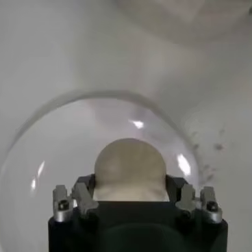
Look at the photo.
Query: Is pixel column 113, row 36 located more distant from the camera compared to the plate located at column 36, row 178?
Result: Yes.
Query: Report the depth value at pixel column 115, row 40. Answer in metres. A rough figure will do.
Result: 0.38 m.
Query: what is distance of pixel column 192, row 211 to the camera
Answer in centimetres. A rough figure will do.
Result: 15 cm.
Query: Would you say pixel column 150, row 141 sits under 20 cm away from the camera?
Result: No.
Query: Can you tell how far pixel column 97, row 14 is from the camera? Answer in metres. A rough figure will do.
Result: 0.38 m.
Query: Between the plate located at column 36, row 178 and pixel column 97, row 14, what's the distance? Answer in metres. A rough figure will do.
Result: 0.28 m.
